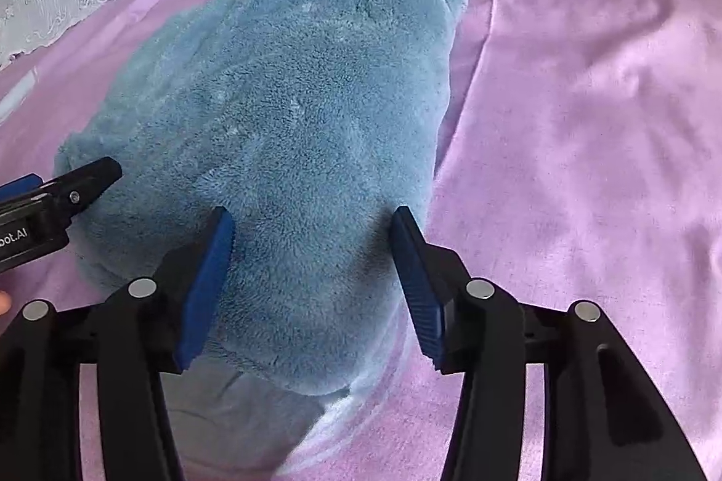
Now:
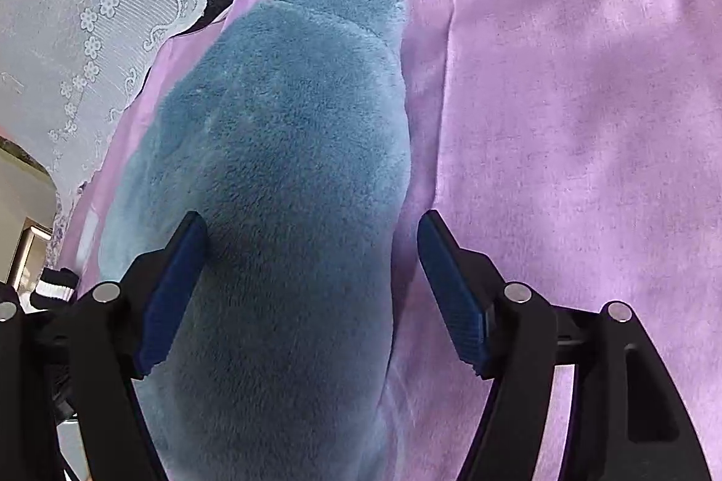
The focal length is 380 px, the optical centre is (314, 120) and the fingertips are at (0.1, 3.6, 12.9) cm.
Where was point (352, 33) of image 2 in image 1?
out of view
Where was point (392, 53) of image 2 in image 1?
[453, 31]
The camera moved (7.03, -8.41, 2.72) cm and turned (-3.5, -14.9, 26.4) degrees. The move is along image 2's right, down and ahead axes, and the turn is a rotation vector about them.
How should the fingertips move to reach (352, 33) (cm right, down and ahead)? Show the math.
Same point in image 1: out of view, so can't triangulate
Depth by eye ~ 16.0 cm
Right of the camera = (x - centre x) * depth / focal length = (352 - 314) * 16.0 / 380 = 1.6 cm
Down from the camera = (y - centre y) * depth / focal length = (33 - 120) * 16.0 / 380 = -3.7 cm
Offset = (right, down, depth) - fingertips = (1.6, -3.7, 16.0) - (0.1, 3.6, 12.9) = (1.5, -7.3, 3.1) cm
Between the fingers? no
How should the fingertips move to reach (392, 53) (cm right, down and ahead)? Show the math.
Same point in image 1: (453, 31)
Lens distortion: too large to triangulate
Depth by eye ~ 17.0 cm
Right of the camera ~ 3.6 cm
Down from the camera ~ -3.1 cm
Offset = (right, down, depth) - fingertips = (3.6, -3.1, 17.0) - (0.1, 3.6, 12.9) = (3.5, -6.7, 4.1) cm
Between the fingers? no
